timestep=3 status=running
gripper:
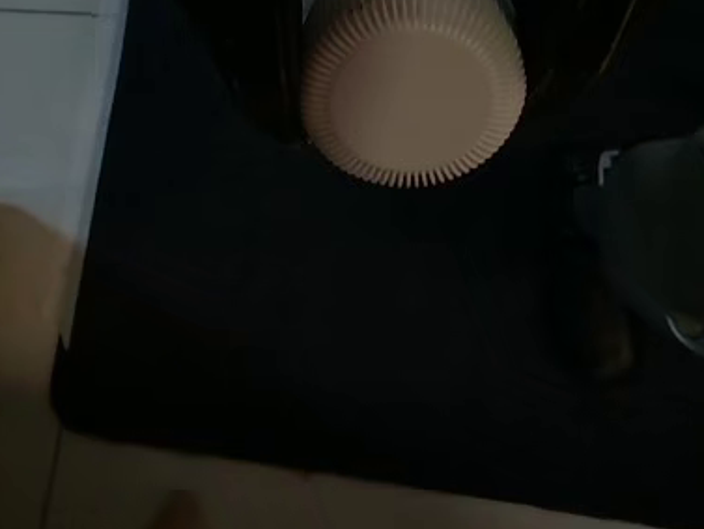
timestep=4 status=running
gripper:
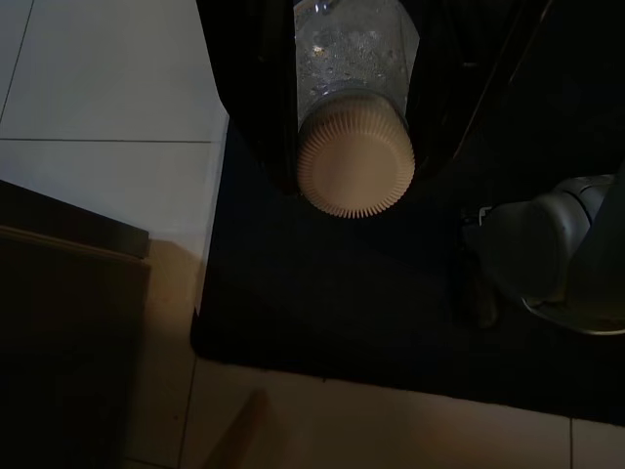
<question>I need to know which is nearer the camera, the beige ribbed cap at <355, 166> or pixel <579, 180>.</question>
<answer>The beige ribbed cap at <355, 166>.</answer>
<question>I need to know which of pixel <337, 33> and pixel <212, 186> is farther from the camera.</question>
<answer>Pixel <212, 186>.</answer>
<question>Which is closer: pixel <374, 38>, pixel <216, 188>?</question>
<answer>Pixel <374, 38>.</answer>
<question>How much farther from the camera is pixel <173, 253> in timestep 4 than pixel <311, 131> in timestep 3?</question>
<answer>53.8 centimeters.</answer>
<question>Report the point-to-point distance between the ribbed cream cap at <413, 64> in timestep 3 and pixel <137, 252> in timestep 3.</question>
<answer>~55.4 centimeters.</answer>
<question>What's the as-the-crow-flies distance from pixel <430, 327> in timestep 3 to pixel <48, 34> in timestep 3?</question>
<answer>~40.9 centimeters.</answer>
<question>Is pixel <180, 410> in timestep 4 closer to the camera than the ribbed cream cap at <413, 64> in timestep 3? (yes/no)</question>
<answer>No.</answer>
